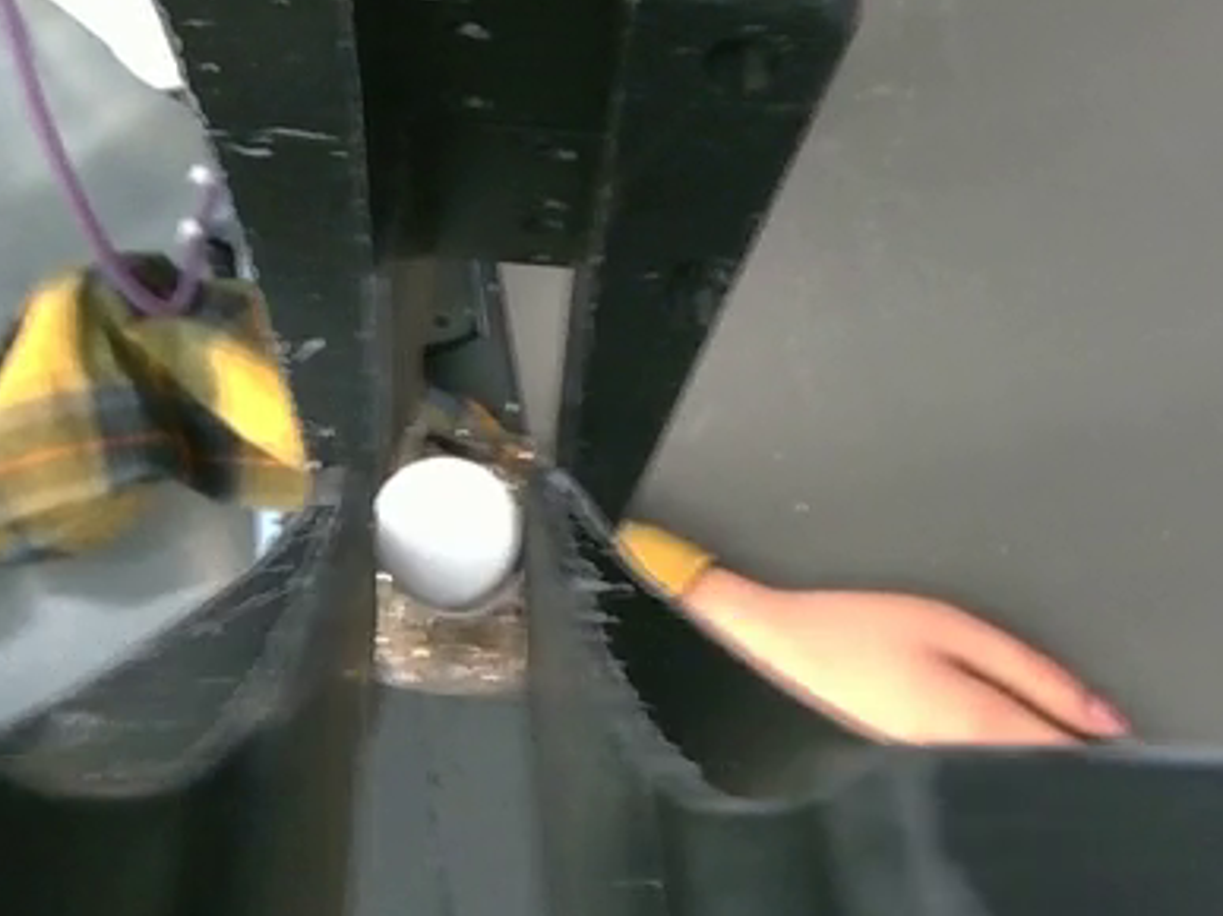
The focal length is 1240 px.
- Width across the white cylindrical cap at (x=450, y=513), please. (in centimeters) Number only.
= 1.5
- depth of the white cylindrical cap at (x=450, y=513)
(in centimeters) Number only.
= 13.0
